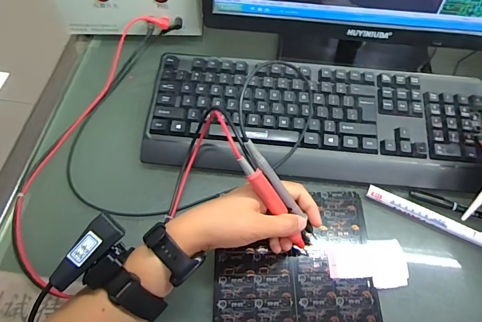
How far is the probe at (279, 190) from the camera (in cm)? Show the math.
Opposite edges: (244, 142), (313, 231)
Real size: about 11.1 cm
Size in pixels = sqrt((313 - 244)^2 + (231 - 142)^2) = 113 px
Focal length: about 360 px
Depth = focal length * real size / size in pixels = 360 * 11.1 / 113 = 35.4 cm
